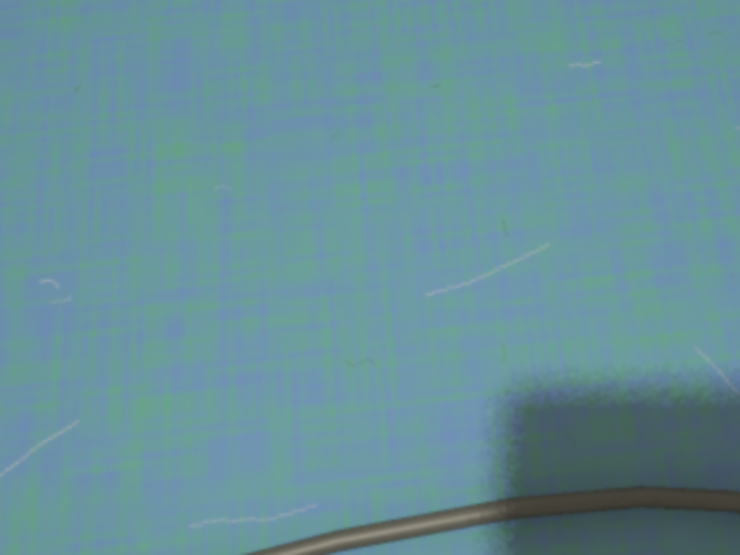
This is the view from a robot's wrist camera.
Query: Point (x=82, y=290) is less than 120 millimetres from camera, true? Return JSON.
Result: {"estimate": false}
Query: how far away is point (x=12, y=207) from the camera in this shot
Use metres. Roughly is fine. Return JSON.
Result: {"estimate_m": 0.23}
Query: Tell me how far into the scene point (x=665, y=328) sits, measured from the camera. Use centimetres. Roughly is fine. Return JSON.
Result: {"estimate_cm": 20}
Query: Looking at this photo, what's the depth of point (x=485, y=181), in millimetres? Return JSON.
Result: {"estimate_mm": 217}
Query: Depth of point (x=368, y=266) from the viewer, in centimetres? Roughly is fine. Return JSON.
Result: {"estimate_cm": 21}
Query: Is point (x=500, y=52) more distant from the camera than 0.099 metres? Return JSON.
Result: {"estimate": true}
